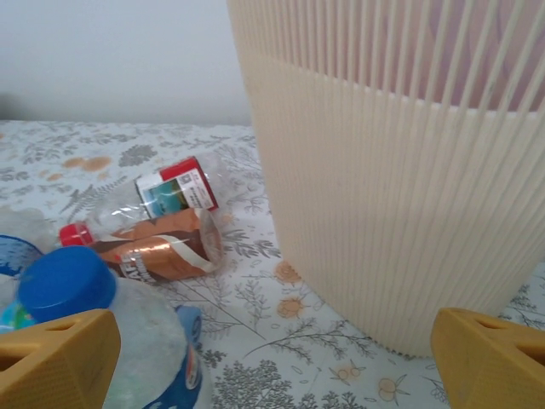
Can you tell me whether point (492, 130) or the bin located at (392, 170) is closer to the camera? point (492, 130)
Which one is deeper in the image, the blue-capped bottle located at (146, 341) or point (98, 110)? point (98, 110)
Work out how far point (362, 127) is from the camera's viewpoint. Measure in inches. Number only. 5.9
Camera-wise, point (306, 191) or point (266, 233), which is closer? point (306, 191)
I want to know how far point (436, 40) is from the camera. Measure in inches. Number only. 3.8
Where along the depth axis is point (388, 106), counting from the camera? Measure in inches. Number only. 5.2
